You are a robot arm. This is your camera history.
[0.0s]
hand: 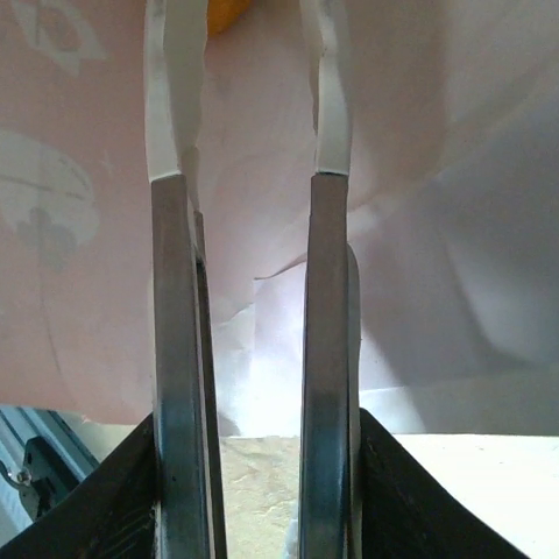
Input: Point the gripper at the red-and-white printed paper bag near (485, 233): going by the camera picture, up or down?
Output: Up.
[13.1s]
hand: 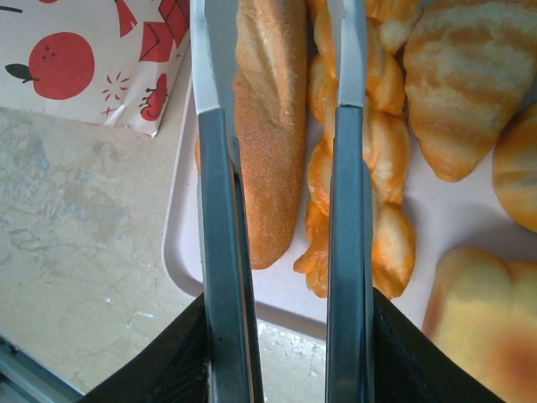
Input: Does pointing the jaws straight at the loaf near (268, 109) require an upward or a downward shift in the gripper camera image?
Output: Up.
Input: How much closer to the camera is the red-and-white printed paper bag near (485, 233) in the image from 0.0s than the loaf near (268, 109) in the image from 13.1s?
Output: 0.051m.
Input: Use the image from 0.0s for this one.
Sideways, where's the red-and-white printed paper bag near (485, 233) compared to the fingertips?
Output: 0.076m right.
